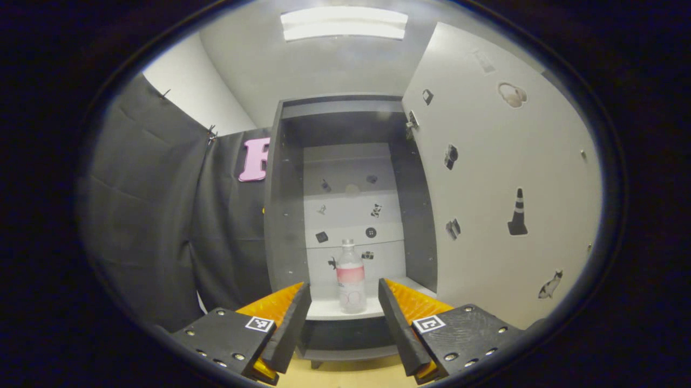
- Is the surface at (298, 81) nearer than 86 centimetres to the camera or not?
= no
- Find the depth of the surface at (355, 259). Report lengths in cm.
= 35.2
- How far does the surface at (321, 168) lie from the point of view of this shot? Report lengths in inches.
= 27.5
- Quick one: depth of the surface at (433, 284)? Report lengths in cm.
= 34.4
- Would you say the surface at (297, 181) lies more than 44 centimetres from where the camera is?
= yes
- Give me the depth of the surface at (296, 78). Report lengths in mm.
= 1569
